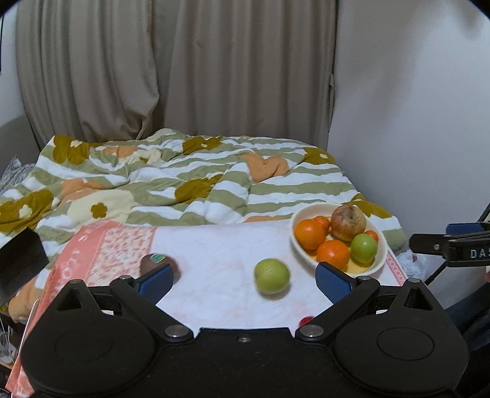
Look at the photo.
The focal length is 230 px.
1. distance from camera to the green apple seen at [271, 272]? In m, please.
0.317 m
2. Planning a pinch grasp: is the green apple seen at [271, 272] narrower than the 0.03 m finger gap? Reply YES or NO.
NO
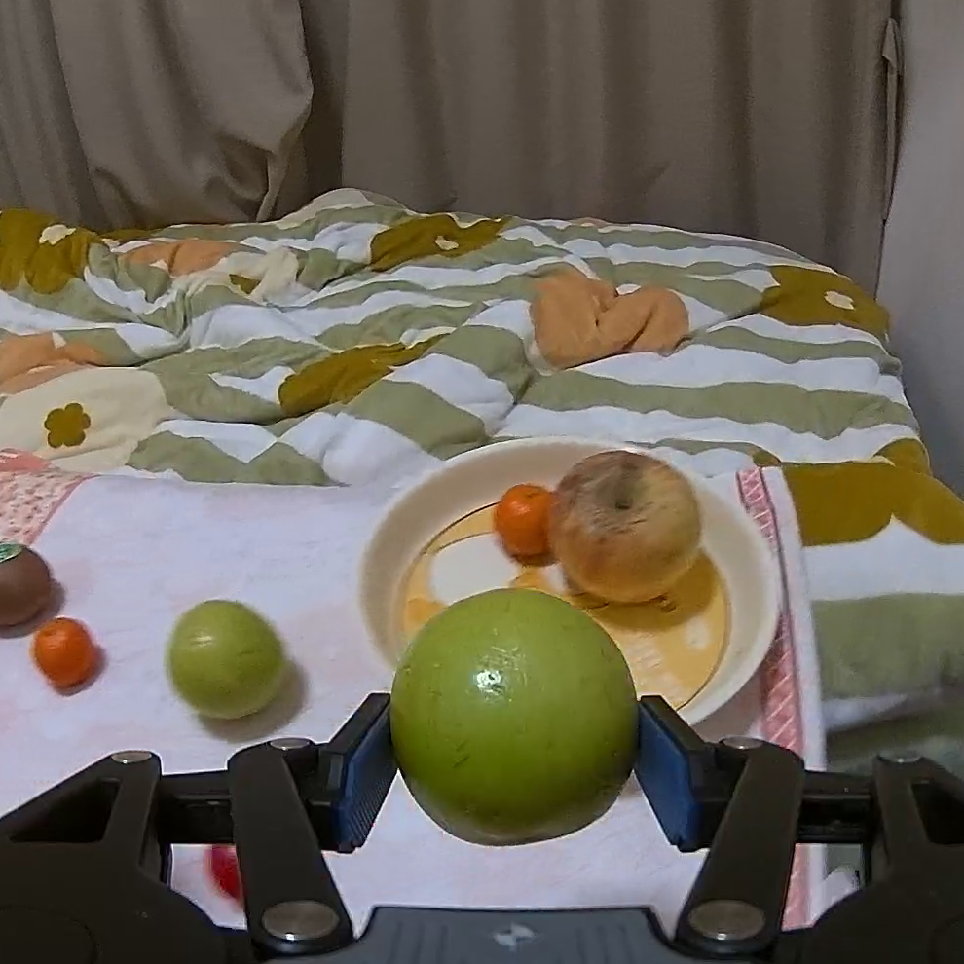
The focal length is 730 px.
3. distance from camera to the green apple seen at [513, 701]? In m, please.
0.115 m
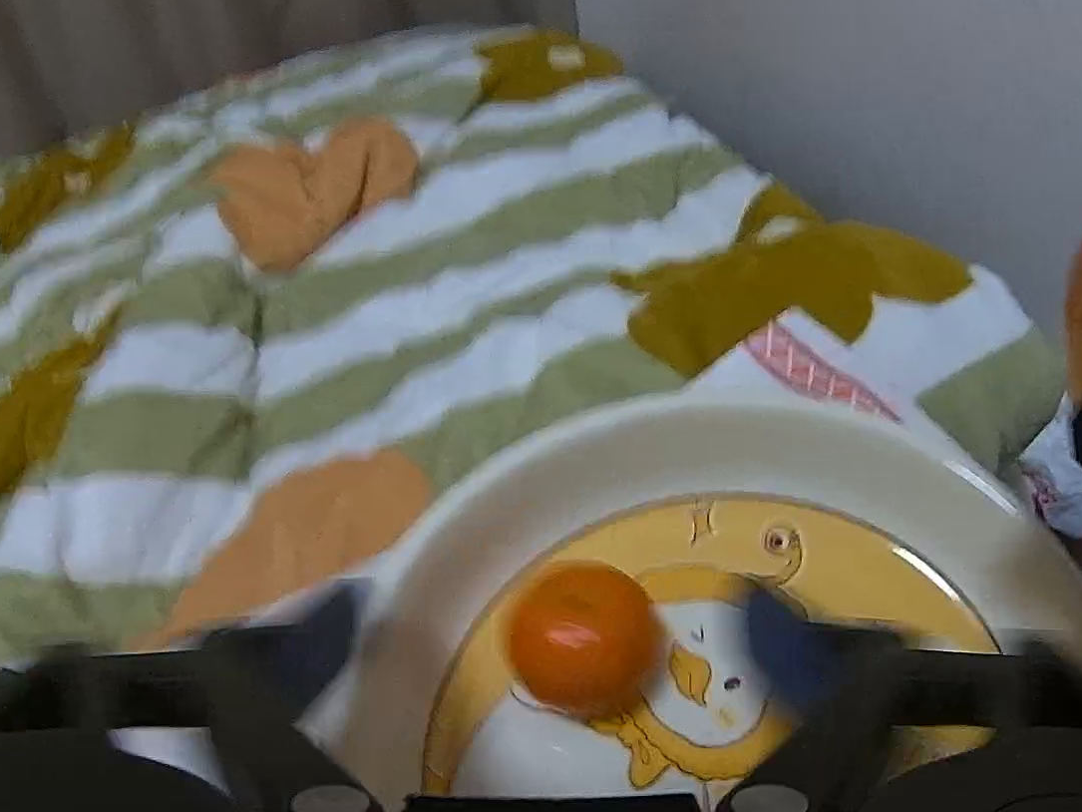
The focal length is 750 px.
4. distance from camera to the orange fruit? In m, please.
0.167 m
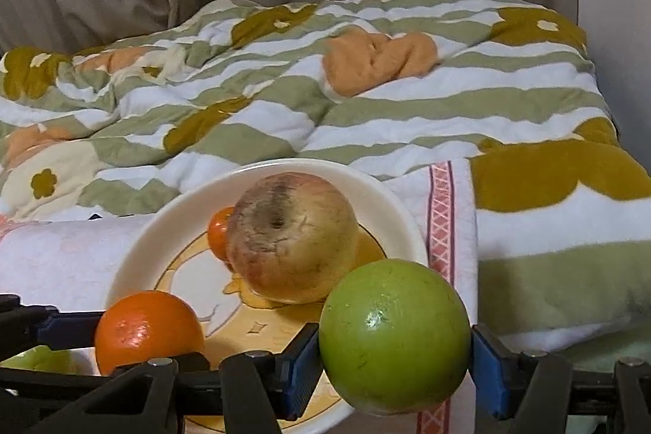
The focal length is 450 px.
5. distance from camera to the blotchy apple seen at [291, 228]? In m, please.
0.216 m
